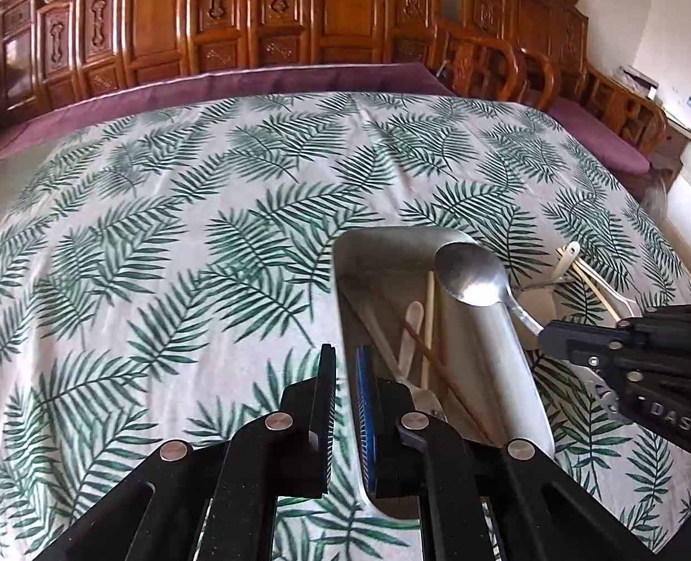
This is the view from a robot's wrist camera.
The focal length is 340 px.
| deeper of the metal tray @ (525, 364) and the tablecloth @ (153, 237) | the tablecloth |
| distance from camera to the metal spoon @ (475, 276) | 199 millimeters |
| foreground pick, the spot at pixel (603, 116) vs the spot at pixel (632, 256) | the spot at pixel (632, 256) |
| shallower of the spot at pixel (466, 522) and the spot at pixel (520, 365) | the spot at pixel (466, 522) |
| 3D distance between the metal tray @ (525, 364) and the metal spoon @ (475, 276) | 71 millimeters |
